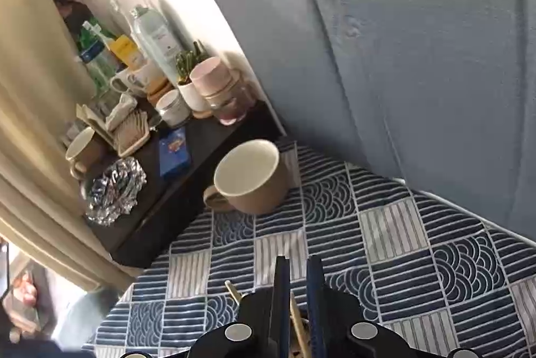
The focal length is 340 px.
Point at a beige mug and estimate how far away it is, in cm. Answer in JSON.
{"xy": [251, 178], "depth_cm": 47.3}
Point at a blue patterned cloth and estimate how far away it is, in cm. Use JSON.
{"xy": [429, 272], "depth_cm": 34.2}
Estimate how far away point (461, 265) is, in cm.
33.1
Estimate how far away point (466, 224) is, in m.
0.356
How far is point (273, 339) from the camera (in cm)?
8.2
